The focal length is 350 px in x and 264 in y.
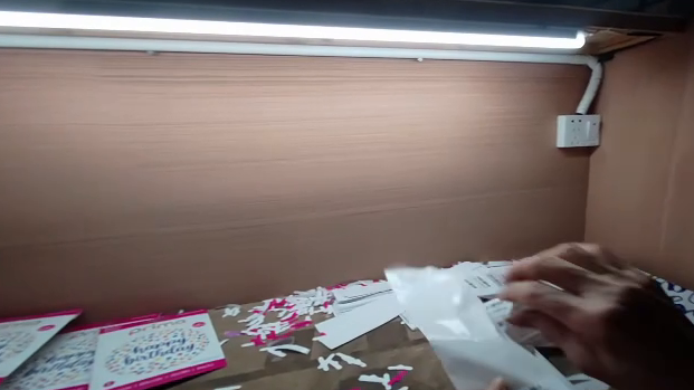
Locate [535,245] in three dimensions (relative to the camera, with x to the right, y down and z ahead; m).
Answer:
(0.465, 0.166, 0.792)

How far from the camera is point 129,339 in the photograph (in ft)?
2.018

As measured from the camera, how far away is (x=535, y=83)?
0.641m

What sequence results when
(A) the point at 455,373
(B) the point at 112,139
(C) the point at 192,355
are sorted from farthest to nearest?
(B) the point at 112,139
(C) the point at 192,355
(A) the point at 455,373

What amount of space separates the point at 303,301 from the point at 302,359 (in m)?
0.177

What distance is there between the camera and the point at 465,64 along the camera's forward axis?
613 millimetres

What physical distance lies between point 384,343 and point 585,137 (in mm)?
652

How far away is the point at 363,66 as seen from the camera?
0.605 metres

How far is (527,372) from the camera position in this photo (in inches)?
10.44

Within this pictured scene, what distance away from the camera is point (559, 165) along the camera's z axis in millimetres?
712

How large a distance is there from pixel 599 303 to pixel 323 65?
59.5cm

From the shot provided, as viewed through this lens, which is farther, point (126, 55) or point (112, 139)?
point (112, 139)

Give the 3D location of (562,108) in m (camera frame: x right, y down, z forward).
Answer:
(0.453, -0.245, 0.656)

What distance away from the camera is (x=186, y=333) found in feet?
2.057

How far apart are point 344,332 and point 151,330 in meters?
0.301

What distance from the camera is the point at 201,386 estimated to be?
500 millimetres

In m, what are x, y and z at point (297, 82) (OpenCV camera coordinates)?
(-0.076, -0.250, 0.613)

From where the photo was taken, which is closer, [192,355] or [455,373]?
[455,373]

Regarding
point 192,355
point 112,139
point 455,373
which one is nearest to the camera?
point 455,373

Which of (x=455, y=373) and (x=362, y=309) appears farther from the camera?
(x=362, y=309)

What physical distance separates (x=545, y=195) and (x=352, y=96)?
51.7cm

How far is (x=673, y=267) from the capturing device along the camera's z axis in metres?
0.525

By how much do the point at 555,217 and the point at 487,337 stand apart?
0.602 m
